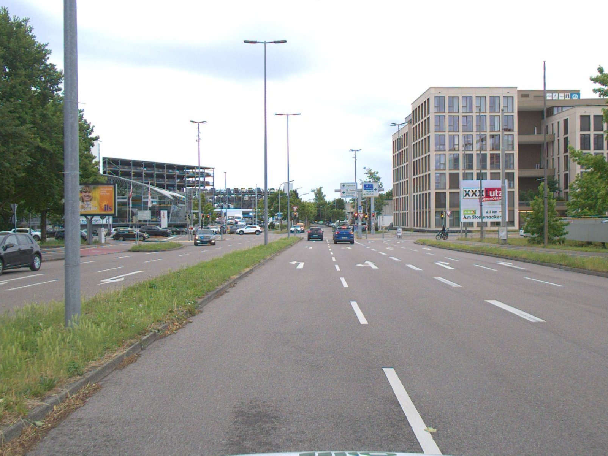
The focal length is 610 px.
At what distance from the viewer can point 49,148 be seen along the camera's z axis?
171ft

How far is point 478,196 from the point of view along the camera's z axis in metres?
65.4

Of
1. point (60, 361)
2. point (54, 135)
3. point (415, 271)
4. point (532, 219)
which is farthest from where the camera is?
point (54, 135)

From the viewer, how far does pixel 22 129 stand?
4642cm

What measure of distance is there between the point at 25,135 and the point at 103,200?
13.1 metres

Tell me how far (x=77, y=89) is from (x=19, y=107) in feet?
158

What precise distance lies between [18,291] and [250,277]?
6.60 metres

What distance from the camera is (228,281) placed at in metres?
16.1

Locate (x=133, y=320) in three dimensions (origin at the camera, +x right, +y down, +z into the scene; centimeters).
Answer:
(-231, 119, 837)

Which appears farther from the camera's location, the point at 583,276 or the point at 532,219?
the point at 532,219

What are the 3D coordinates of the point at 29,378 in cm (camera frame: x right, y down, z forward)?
(-238, 124, 537)

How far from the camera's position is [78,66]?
789cm

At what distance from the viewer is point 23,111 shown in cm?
5179

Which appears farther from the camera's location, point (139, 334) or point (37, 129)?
point (37, 129)

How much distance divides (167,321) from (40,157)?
157ft

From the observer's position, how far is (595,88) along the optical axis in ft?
92.2

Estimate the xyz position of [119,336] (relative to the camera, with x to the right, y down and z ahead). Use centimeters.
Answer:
(-218, 122, 731)

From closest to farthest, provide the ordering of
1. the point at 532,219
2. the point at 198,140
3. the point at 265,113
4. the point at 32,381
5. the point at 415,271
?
the point at 32,381 → the point at 415,271 → the point at 265,113 → the point at 532,219 → the point at 198,140

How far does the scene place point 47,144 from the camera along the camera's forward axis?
52.5 metres

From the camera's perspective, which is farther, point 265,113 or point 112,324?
point 265,113

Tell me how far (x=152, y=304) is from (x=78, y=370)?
430 centimetres

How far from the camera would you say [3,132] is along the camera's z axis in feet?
138

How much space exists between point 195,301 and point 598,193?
24002mm
